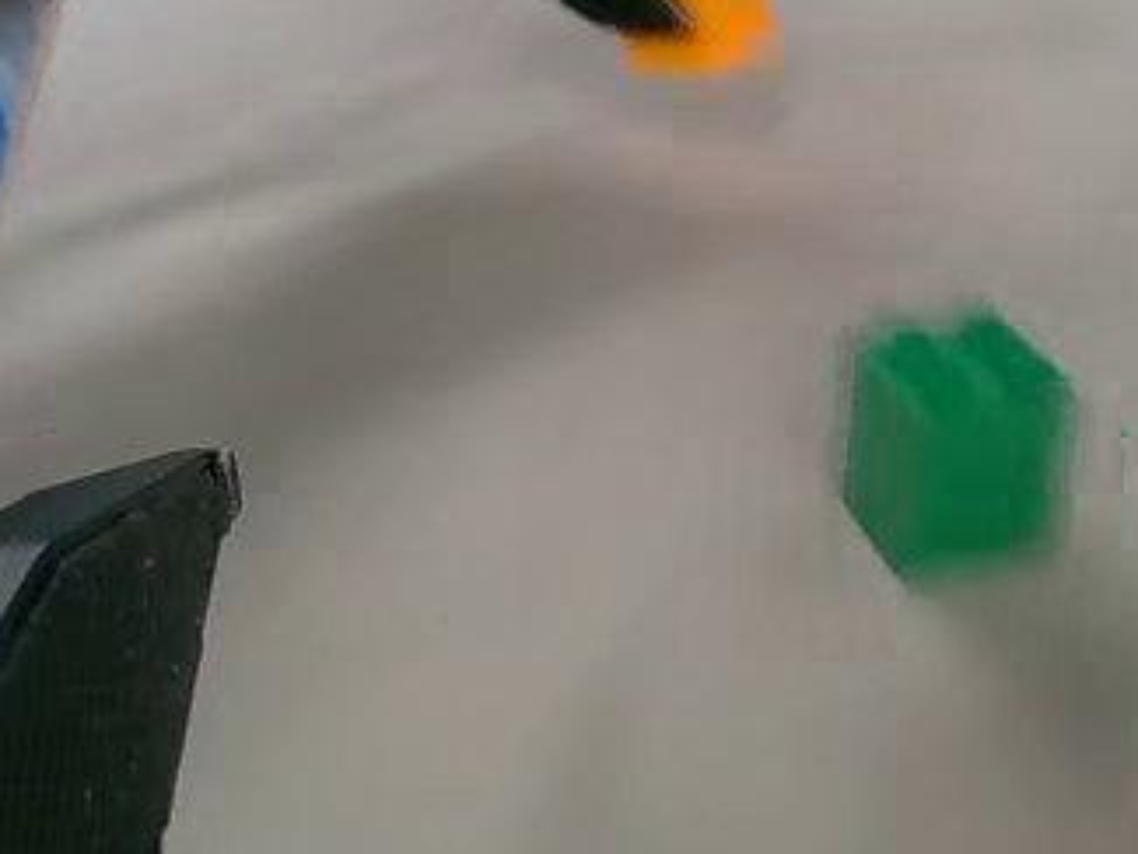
To push the green cube seen at (961, 439) off the farther of the photo's left and right edges, which side of it do I poke, left or right?
Answer: Right.
Pulling the green cube seen at (961, 439) to centre it in the picture: is the trailing edge its left or right side?
Answer: Right.
